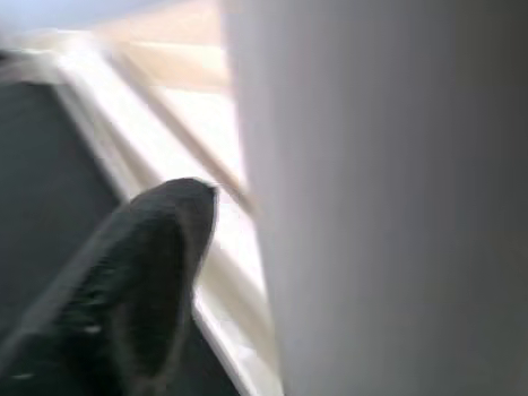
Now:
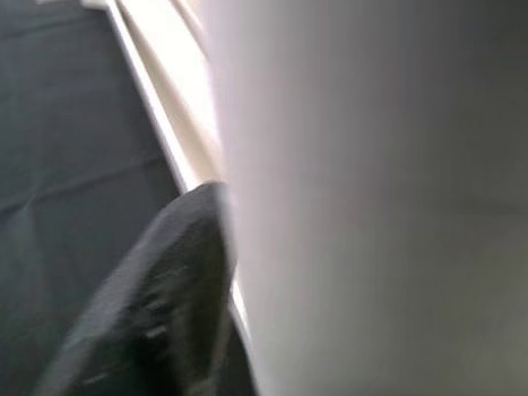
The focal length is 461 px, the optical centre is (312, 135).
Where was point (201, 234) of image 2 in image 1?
on the gripper
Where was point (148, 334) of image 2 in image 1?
on the gripper
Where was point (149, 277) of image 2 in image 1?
on the gripper
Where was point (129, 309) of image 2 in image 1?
on the gripper
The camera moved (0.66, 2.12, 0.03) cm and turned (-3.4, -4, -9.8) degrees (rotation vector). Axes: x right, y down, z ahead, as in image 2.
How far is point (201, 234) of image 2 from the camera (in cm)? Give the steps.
Match in image 1: it moves with the camera, so can't triangulate
Depth: about 7.5 cm
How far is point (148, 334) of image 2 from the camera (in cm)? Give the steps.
Match in image 1: it moves with the camera, so can't triangulate
Depth: about 6.1 cm
